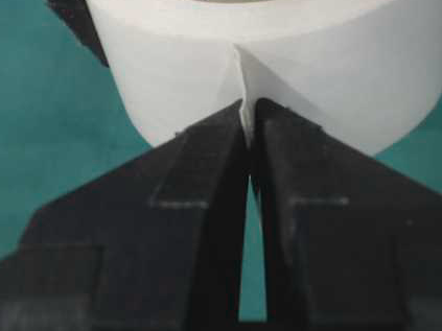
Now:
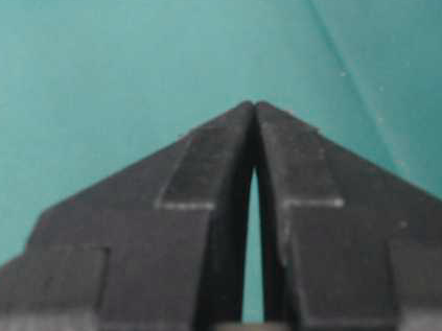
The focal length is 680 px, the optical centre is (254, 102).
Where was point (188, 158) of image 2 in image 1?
on the gripper
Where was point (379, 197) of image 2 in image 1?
on the gripper
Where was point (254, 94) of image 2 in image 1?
out of view
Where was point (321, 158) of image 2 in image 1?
on the gripper
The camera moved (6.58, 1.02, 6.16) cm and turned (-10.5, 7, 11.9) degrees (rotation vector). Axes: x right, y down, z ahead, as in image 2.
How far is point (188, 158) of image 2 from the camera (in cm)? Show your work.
In image 1: it moves with the camera, so can't triangulate
Depth ≈ 10.3 cm
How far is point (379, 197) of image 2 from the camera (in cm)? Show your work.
In image 1: it moves with the camera, so can't triangulate
Depth ≈ 8.8 cm
